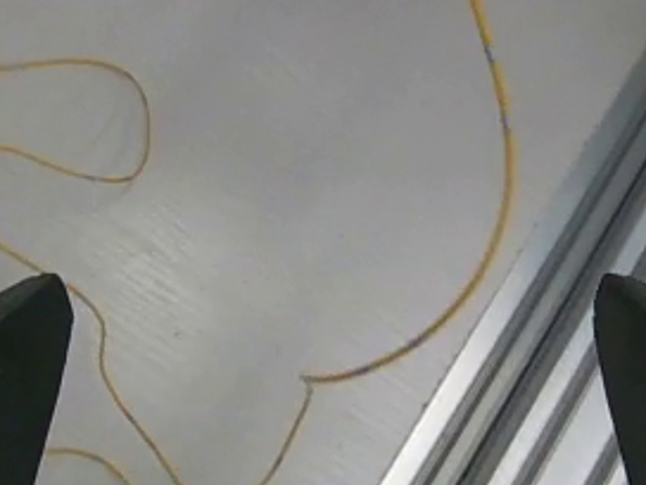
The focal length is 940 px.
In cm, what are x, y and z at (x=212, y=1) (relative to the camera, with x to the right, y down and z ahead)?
(-4.7, -10.3, 39.5)

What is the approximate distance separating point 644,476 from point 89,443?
274 mm

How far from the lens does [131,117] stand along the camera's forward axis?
0.38 metres

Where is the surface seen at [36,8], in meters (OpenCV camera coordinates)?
(-0.116, -0.095, 0.375)

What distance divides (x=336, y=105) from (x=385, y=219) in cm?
5.4

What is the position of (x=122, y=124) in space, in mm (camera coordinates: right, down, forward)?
(-82, -48, 379)

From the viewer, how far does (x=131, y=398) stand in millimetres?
368

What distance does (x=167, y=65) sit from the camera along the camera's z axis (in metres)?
0.39

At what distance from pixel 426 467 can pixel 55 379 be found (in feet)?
0.91

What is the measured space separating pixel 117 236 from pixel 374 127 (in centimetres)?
12.0

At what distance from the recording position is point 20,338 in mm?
128

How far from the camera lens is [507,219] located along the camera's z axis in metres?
0.42

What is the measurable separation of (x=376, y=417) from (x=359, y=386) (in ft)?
0.05

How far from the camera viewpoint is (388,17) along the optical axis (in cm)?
41.6

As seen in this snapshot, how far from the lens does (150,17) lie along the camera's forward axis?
38.7cm

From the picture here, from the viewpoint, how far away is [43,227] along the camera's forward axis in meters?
0.37

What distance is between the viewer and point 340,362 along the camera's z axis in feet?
1.29

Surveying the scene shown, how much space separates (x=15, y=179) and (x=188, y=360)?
0.10 meters
